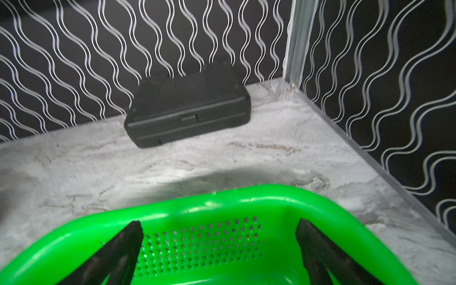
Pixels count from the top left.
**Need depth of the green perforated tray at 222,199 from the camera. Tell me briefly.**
12.1 centimeters or so.

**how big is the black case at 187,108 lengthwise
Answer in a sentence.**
I'd guess 22.8 centimeters.

